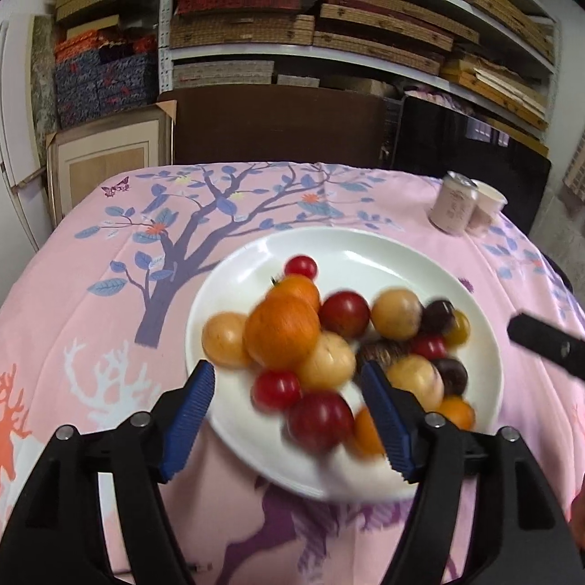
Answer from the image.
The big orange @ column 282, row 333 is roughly 4 cm across.
